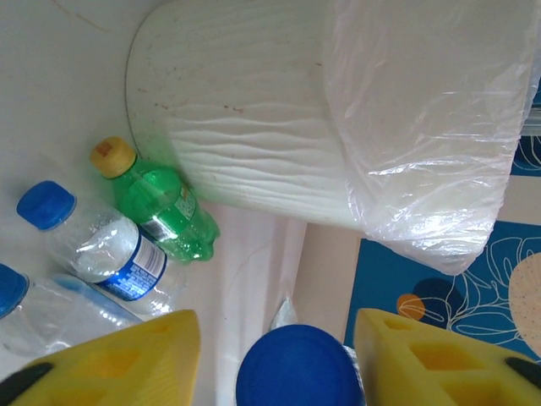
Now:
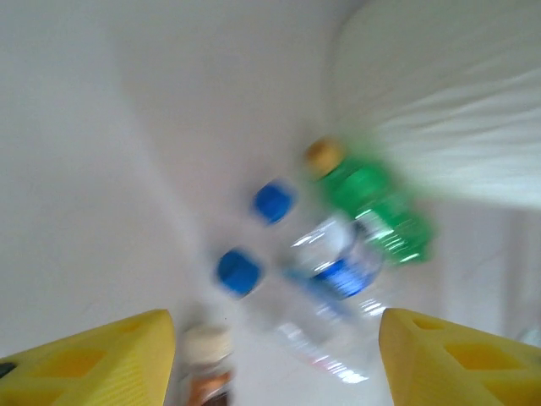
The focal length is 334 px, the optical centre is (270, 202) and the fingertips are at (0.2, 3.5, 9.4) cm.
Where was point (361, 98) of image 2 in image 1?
[155, 103]
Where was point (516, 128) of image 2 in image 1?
[280, 161]
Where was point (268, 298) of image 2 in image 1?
[40, 308]
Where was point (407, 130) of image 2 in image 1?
[197, 144]
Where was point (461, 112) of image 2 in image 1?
[241, 139]
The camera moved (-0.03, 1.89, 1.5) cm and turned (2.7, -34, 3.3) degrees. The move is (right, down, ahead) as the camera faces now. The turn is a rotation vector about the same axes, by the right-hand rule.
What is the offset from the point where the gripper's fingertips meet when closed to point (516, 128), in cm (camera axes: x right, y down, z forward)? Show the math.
Match in image 1: (280, 161)
Lens distortion: small
Corrected for the turn = (280, 161) rotated by (-2.7, 34, -3.3) degrees = (506, 163)
Parallax in y = 163 - 128 = 35 px
Pixels from centre = 163 - 202 = -39 px
Depth = (focal length * move down - pixels from centre * move ahead) / parallax = (334 * 1.89 - (-39) * 1.5) / 35 = (631.26 - (-58.5)) / 35 = 689.76 / 35 = 19.7 cm
Right of the camera ≈ 14.7 cm
Down from the camera ≈ -4.4 cm
From the fingertips = (right, down, depth) - fingertips = (14.7, -4.4, 19.7) - (0.2, 3.5, 9.4) = (14.5, -7.9, 10.3) cm
Between the fingers? no
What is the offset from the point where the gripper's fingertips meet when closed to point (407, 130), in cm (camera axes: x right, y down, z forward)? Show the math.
Match in image 1: (197, 144)
Lens distortion: small
Corrected for the turn = (197, 144) rotated by (-2.7, 34, -3.3) degrees = (399, 157)
Parallax in y = 157 - 130 = 27 px
Pixels from centre = 157 - 202 = -45 px
Depth = (focal length * move down - pixels from centre * move ahead) / parallax = (334 * 1.89 - (-45) * 1.5) / 27 = (631.26 - (-67.5)) / 27 = 698.76 / 27 = 25.9 cm
Right of the camera = (x - centre x) * depth / focal length = (407 - 270) * 25.9 / 334 = 10.6 cm
Down from the camera = (y - centre y) * depth / focal length = (130 - 202) * 25.9 / 334 = -5.6 cm
From the fingertips = (right, down, depth) - fingertips = (10.6, -5.6, 25.9) - (0.2, 3.5, 9.4) = (10.4, -9.1, 16.5) cm
Between the fingers? no
